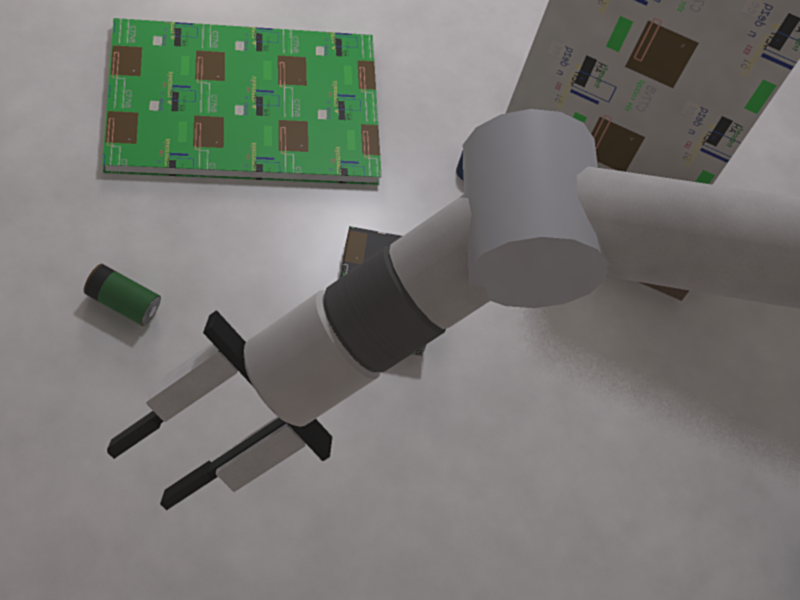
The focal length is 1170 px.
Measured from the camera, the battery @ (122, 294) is 33 inches away.
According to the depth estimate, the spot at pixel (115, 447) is 25 inches from the camera.
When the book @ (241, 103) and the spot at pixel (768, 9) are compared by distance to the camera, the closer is the spot at pixel (768, 9).
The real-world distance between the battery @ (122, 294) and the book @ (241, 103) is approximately 8 inches.
